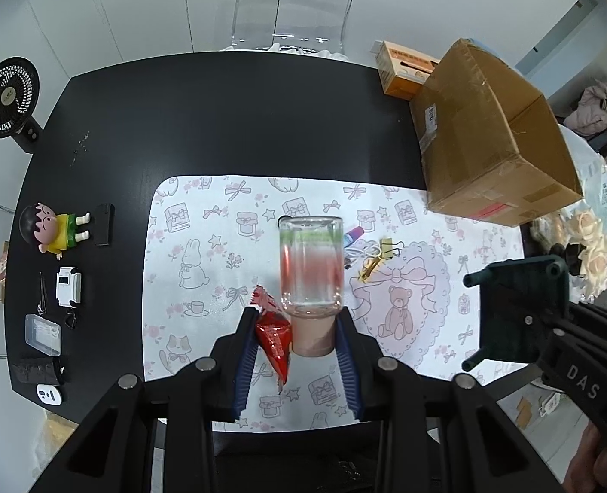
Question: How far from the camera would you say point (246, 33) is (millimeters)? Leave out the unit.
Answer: 727

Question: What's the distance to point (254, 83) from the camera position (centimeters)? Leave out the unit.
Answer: 40.3

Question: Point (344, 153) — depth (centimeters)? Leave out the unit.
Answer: 40.1

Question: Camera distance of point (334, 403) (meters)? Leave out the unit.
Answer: 0.317

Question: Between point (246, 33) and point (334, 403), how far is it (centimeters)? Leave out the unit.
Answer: 111.7

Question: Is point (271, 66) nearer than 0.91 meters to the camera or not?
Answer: yep

